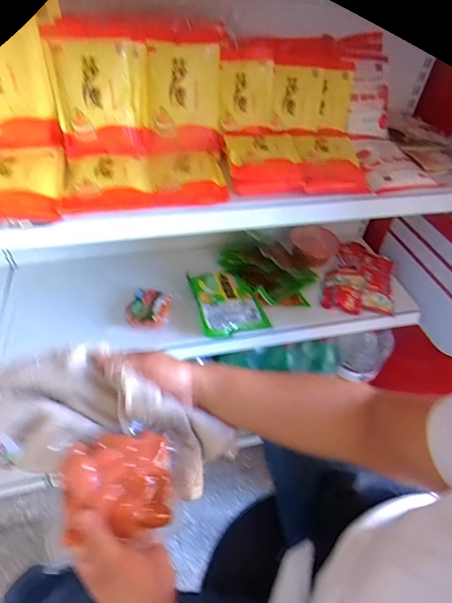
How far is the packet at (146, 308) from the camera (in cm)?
72.2
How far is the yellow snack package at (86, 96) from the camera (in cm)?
52.8
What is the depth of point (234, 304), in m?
0.741
